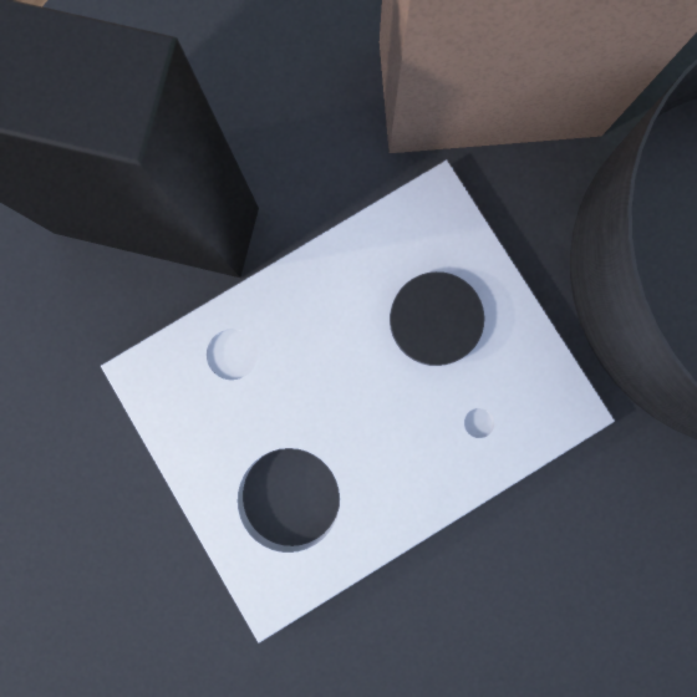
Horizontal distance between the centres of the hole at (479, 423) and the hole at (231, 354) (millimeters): 106mm
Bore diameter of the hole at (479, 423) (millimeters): 12mm
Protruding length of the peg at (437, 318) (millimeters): 6mm
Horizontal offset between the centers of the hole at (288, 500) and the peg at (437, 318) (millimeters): 96mm
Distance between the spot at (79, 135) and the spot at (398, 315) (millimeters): 144mm
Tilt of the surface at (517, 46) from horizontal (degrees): 90 deg
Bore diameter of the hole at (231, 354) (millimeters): 21mm
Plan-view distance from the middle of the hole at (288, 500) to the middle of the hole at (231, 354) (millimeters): 64mm
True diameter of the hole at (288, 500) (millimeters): 42mm
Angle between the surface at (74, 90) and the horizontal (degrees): 0 deg
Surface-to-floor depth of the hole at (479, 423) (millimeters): 5mm
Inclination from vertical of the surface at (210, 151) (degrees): 0 deg
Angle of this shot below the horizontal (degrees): 85 deg
